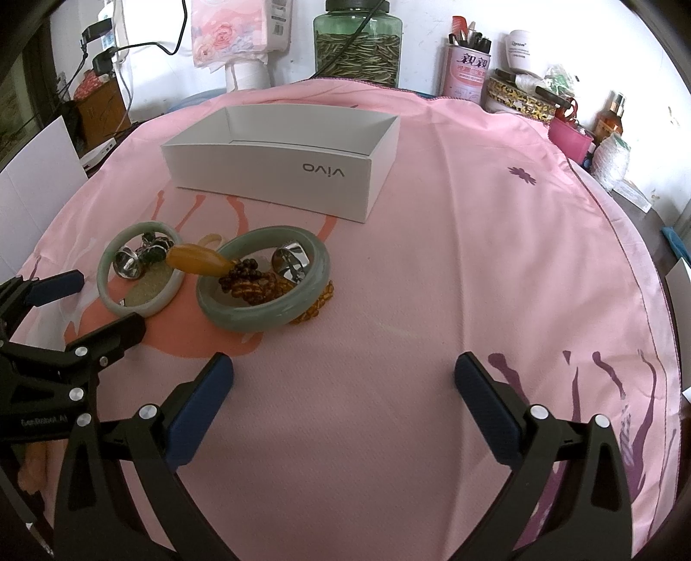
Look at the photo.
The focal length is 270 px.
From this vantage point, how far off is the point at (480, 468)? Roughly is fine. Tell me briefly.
From where the picture was taken, the point at (480, 468) is about 8 cm away.
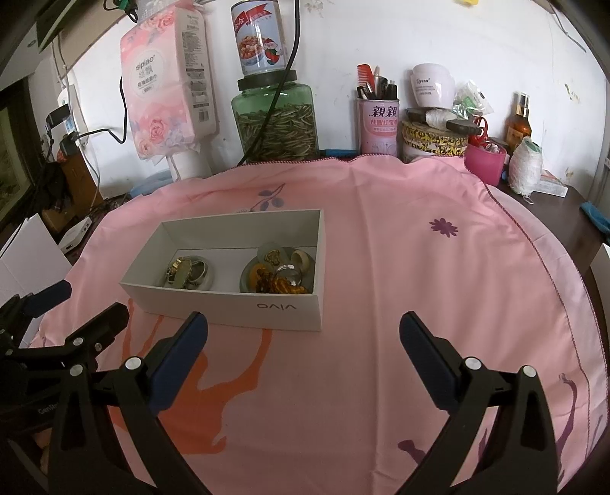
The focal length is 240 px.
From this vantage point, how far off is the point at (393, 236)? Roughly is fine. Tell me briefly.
From where the picture was taken, the point at (393, 236) is about 23 cm away.
